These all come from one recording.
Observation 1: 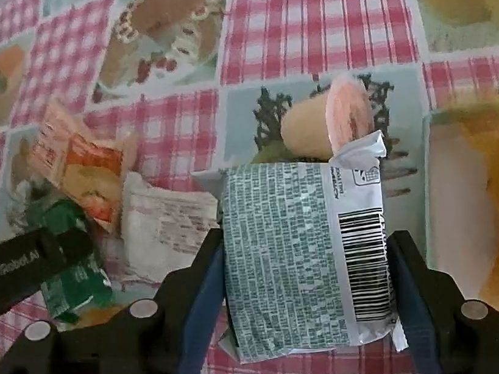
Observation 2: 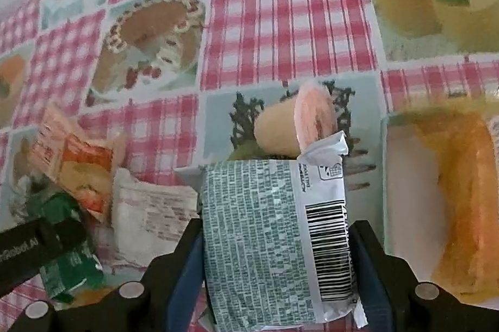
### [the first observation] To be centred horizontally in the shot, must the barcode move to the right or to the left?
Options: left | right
left

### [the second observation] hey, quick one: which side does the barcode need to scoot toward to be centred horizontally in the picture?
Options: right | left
left

